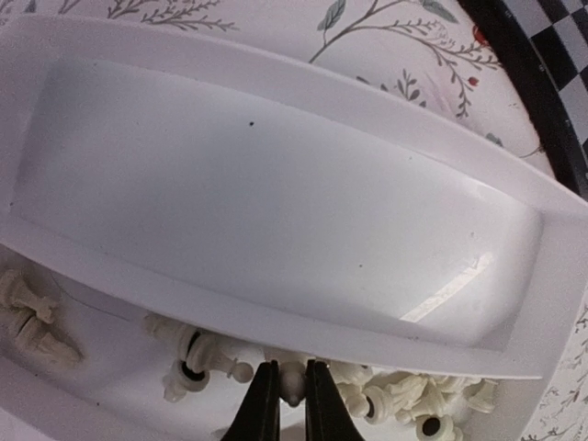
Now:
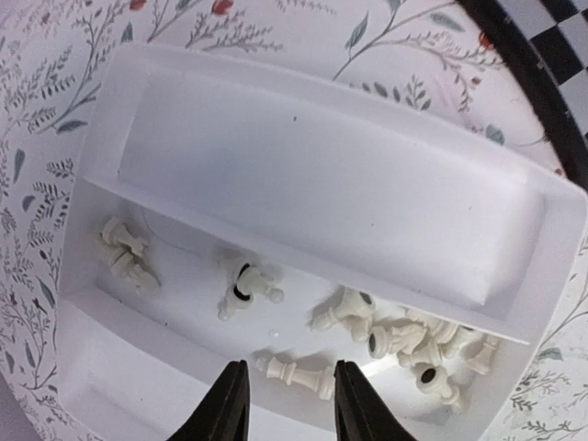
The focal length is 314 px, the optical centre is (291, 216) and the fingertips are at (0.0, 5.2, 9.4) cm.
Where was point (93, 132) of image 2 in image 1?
out of view
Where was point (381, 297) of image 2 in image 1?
[379, 364]
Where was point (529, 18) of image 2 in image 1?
[527, 15]
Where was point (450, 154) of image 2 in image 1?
[450, 169]
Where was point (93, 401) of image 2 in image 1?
out of view
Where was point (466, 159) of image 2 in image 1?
[467, 174]
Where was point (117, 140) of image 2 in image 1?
[6, 161]
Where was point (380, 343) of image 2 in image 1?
[380, 407]
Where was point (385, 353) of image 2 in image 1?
[387, 417]
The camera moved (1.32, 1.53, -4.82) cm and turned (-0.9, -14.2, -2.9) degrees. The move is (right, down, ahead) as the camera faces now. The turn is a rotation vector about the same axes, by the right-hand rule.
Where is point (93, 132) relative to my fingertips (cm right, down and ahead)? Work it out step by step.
Match in image 1: out of view, so can't triangulate
Estimated depth ≈ 14.8 cm
Right of the camera ≈ -11.1 cm
Down from the camera ≈ -4.7 cm
From the fingertips = (right, down, depth) - fingertips = (-11.1, -4.7, 14.8) - (0.0, 5.2, 9.4) = (-11.1, -9.9, 5.4) cm
Between the fingers? no
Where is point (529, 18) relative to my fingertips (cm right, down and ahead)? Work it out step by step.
Match in image 1: (527, 15)
Lens distortion: too large to triangulate
Estimated depth ≈ 12.1 cm
Right of the camera ≈ 14.0 cm
Down from the camera ≈ -11.6 cm
From the fingertips = (right, down, depth) - fingertips = (14.0, -11.6, 12.1) - (0.0, 5.2, 9.4) = (14.0, -16.8, 2.7) cm
Between the fingers? no
